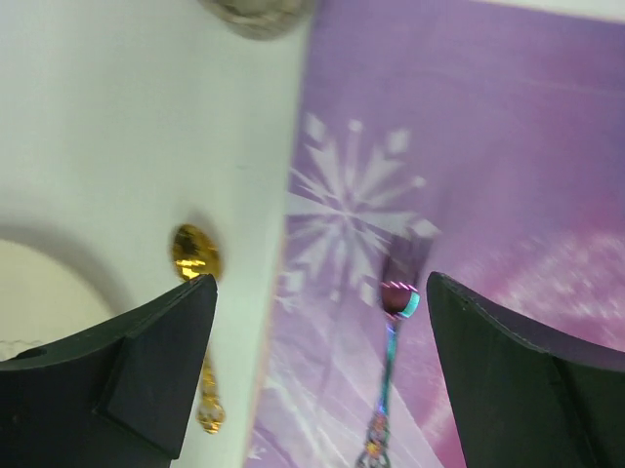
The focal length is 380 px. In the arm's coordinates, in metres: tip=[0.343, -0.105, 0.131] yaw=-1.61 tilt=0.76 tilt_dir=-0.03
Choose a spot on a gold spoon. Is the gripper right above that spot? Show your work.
Gold spoon: pixel (195, 255)
Going straight down, the gripper lands at: (323, 244)
Offset right in the picture ≈ -0.085 m
Offset up in the picture ≈ -0.005 m
Picture right, in the arm's axes = (cos(yaw), sin(yaw)) = (cos(-1.61), sin(-1.61)) = (-0.039, -0.999)
Picture up, in the arm's axes = (-sin(yaw), cos(yaw)) = (0.999, -0.039)
Move = offset right × picture right + offset up × picture up = -0.085 × (-0.039, -0.999) + (-0.005) × (0.999, -0.039) = (-0.002, 0.085) m
Goal = tip + move = (0.343, -0.105) + (-0.002, 0.085) = (0.341, -0.020) m
Distance to move = √((-0.002)² + 0.085²) = 0.085 m
Lined up (within 0.02 m)? 0.085 ≥ 0.02, so no
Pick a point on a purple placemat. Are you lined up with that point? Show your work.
Purple placemat: pixel (508, 146)
Going straight down, the gripper lands at: (323, 244)
Offset right in the picture ≈ 0.121 m
Offset up in the picture ≈ 0.064 m
Picture right, in the arm's axes = (cos(yaw), sin(yaw)) = (cos(-1.61), sin(-1.61)) = (-0.039, -0.999)
Picture up, in the arm's axes = (-sin(yaw), cos(yaw)) = (0.999, -0.039)
Move = offset right × picture right + offset up × picture up = 0.121 × (-0.039, -0.999) + 0.064 × (0.999, -0.039) = (0.059, -0.123) m
Goal = tip + move = (0.343, -0.105) + (0.059, -0.123) = (0.402, -0.228) m
Distance to move = √(0.059² + (-0.123)²) = 0.136 m
Lined up (within 0.02 m)? 0.136 ≥ 0.02, so no
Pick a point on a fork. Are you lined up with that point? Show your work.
Fork: pixel (398, 297)
Going straight down, the gripper lands at: (323, 244)
Offset right in the picture ≈ 0.052 m
Offset up in the picture ≈ -0.038 m
Picture right, in the arm's axes = (cos(yaw), sin(yaw)) = (cos(-1.61), sin(-1.61)) = (-0.039, -0.999)
Picture up, in the arm's axes = (-sin(yaw), cos(yaw)) = (0.999, -0.039)
Move = offset right × picture right + offset up × picture up = 0.052 × (-0.039, -0.999) + (-0.038) × (0.999, -0.039) = (-0.040, -0.050) m
Goal = tip + move = (0.343, -0.105) + (-0.040, -0.050) = (0.303, -0.155) m
Distance to move = √((-0.040)² + (-0.050)²) = 0.064 m
Lined up (within 0.02 m)? 0.064 ≥ 0.02, so no
